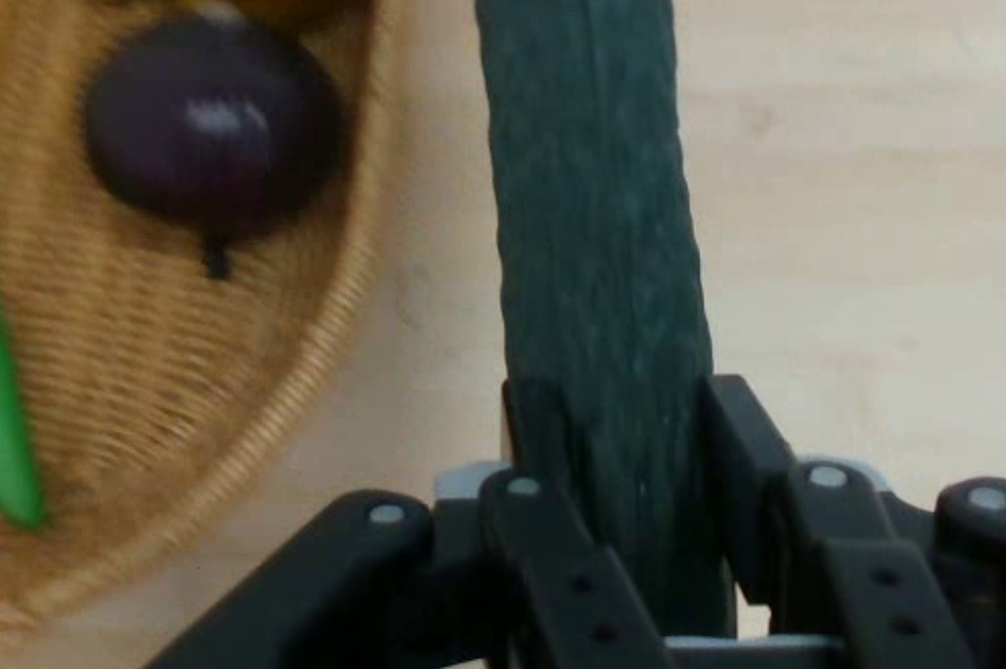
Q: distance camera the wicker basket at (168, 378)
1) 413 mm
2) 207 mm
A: 1
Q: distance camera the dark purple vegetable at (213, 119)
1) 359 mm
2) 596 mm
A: 1
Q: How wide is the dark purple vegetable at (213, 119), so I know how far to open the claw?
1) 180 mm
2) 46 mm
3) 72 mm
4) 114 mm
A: 3
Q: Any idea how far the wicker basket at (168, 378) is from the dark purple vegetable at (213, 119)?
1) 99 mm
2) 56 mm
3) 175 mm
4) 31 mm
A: 1
